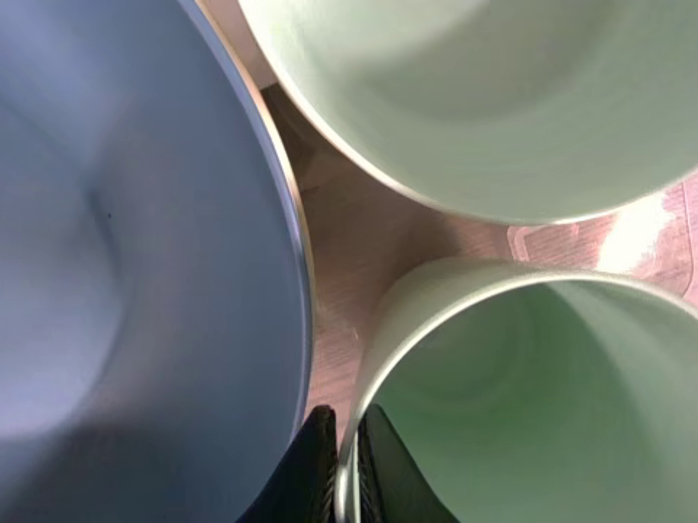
Q1. Depth to the surface at (240, 106), please. Measure in cm. Round it. Return JSON.
A1. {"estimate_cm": 8}

Q2. How far does the surface at (448, 164) lie from the point of view of this shot? Measure in cm. Round it. Return JSON.
A2. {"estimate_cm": 11}

Q3. What is the depth value of the surface at (99, 269)? Measure in cm. Round it. Return JSON.
A3. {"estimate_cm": 13}

